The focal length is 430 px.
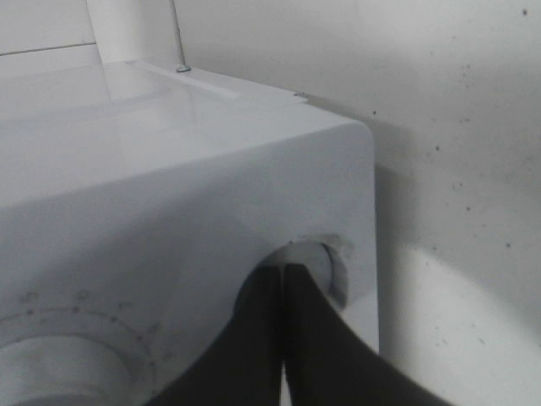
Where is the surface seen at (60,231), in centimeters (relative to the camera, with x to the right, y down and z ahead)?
(-4.2, 0.6, 8.6)

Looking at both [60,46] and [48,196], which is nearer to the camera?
[48,196]

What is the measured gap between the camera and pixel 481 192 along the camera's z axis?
108 mm

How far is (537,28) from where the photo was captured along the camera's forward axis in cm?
8.5

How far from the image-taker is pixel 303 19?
0.533 ft

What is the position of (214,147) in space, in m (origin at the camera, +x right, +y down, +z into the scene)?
(-0.014, -0.014, 0.105)

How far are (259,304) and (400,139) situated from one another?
0.223 ft

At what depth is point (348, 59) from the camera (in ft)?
0.470

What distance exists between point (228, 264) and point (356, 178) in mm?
41

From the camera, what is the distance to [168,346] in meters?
0.103

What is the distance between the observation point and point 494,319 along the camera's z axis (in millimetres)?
115

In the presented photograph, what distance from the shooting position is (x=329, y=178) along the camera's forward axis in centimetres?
11.2

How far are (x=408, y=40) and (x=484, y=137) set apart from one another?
35 mm

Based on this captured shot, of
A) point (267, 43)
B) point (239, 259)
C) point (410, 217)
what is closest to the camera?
point (239, 259)

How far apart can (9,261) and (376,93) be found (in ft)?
0.354

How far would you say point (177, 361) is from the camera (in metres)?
0.106

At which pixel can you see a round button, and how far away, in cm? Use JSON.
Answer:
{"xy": [330, 267], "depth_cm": 12.1}

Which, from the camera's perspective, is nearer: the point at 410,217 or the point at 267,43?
the point at 410,217
